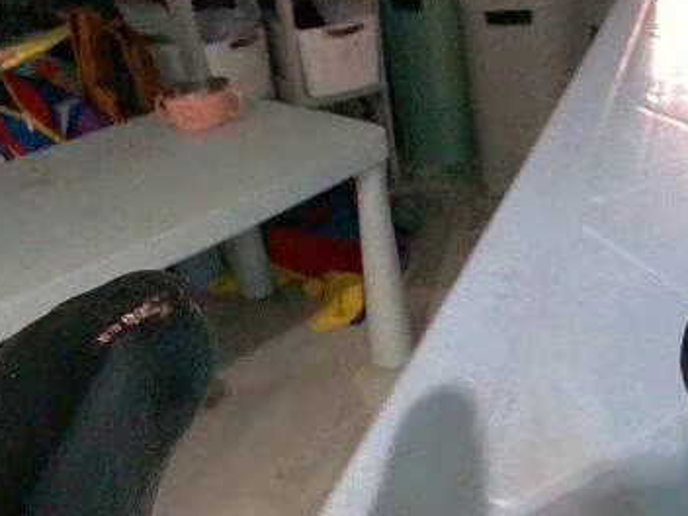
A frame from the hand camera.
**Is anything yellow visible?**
Yes, there is.

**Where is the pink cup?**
The pink cup is on the grey table, near its far edge.

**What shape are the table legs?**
The table legs are round, like columns.

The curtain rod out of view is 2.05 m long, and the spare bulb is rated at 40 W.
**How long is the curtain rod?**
The curtain rod is 2.05 m long.

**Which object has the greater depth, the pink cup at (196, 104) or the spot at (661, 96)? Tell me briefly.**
The pink cup at (196, 104) lies farther out.

